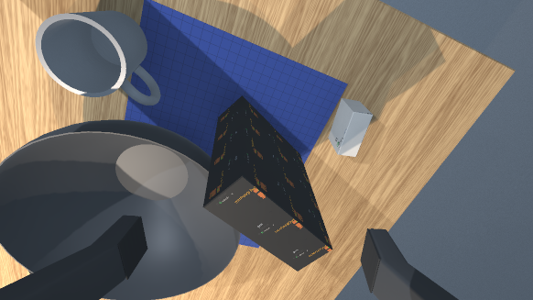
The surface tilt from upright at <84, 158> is 48 deg.
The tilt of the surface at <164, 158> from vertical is 90 deg.
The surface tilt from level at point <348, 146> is 0 deg.
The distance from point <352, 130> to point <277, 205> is 17.4cm.
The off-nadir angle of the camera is 31 deg.
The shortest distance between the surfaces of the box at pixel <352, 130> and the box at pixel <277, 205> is 4.8cm.
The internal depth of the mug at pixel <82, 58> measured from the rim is 8.3cm.
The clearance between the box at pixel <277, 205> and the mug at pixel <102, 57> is 7.1cm.
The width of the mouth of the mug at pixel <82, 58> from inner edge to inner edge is 6.2cm.
